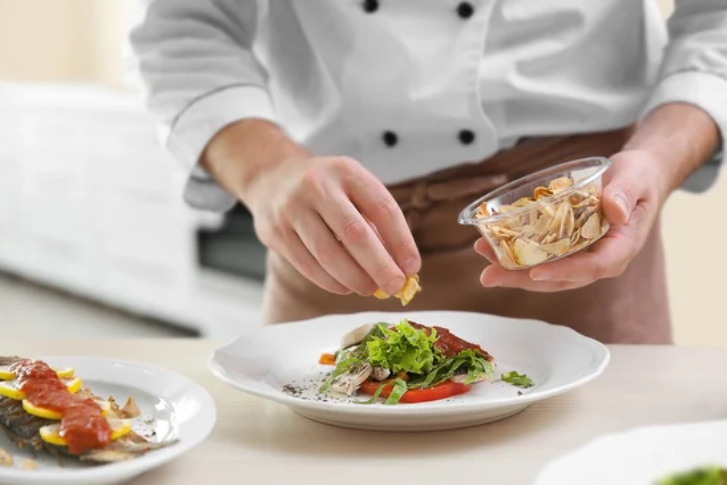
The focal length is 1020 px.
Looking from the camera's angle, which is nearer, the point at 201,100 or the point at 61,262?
the point at 201,100

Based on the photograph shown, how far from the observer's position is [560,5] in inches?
51.7

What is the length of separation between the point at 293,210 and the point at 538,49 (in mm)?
482

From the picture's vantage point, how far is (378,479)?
0.78 metres

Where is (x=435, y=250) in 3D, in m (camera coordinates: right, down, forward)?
(0.10, 0.01, 1.36)

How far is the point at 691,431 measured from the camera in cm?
78

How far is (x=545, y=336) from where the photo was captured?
109 centimetres

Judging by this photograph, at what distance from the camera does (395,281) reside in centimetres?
95

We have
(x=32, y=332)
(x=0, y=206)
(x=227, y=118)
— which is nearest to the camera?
(x=227, y=118)

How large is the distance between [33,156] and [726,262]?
3580mm

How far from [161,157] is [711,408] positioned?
3378 millimetres

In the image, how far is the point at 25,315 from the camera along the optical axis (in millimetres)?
4637

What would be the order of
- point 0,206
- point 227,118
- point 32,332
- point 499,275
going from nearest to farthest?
1. point 499,275
2. point 227,118
3. point 32,332
4. point 0,206

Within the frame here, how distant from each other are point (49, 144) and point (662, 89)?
405 centimetres

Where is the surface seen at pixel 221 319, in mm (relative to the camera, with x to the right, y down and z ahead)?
(-523, 283, 3738)

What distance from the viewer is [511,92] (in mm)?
1303

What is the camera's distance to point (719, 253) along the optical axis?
102 inches

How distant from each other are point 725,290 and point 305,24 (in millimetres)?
1629

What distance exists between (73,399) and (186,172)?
1.84 ft

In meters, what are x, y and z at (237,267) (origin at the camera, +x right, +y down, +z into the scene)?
(-0.45, 0.09, 3.62)

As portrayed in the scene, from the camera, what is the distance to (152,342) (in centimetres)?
122

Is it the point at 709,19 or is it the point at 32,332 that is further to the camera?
the point at 32,332
